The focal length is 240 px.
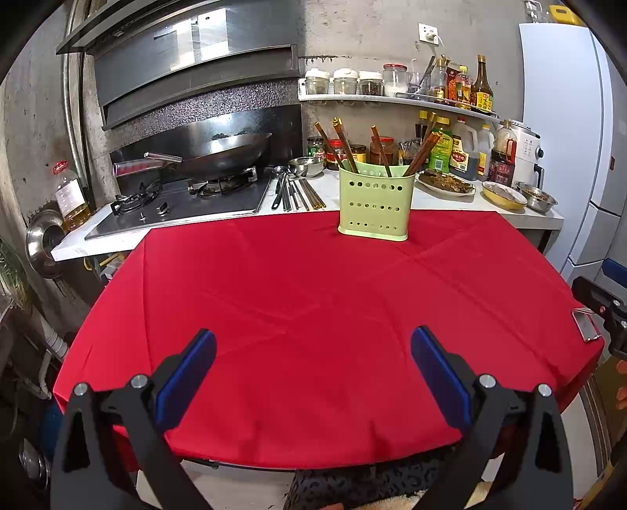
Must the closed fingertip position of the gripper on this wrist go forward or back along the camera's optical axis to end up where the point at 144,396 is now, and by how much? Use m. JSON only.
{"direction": "back", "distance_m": 0.073}

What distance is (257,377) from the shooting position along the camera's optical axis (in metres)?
0.247

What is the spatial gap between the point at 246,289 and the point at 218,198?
0.418m

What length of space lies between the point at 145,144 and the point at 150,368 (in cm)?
99.8

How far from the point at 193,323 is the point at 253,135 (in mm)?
728

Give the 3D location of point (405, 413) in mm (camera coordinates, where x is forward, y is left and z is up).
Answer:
(201, -95, -153)

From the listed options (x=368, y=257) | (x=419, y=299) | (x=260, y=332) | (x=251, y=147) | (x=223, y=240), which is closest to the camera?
(x=260, y=332)

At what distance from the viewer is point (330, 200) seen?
62.2cm

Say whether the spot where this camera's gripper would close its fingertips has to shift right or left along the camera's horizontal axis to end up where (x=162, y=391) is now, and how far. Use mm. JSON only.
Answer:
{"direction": "left", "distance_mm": 50}

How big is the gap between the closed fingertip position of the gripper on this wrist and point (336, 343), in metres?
0.164

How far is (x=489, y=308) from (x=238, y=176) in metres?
0.743

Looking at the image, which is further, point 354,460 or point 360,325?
point 360,325

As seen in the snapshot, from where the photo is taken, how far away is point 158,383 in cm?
6.4

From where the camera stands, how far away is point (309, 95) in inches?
24.75

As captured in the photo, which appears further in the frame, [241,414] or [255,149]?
[255,149]

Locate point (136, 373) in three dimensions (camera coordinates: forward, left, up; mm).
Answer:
(234, 236, -145)

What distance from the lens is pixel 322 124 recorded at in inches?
31.66

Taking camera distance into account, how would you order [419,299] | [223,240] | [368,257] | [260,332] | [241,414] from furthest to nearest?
[223,240] → [368,257] → [419,299] → [260,332] → [241,414]

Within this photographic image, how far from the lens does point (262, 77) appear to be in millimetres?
648

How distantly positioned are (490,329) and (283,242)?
38.8cm

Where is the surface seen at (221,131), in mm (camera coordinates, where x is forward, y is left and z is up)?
(793, 357, 521)

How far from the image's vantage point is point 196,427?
19.2 centimetres

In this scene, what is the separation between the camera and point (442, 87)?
24.14 inches

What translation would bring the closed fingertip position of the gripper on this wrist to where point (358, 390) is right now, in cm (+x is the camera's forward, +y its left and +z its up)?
(9.9, -4.9, -9.9)

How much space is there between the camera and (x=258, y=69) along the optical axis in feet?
2.069

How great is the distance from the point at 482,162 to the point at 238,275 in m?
1.000

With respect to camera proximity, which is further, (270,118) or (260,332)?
(270,118)
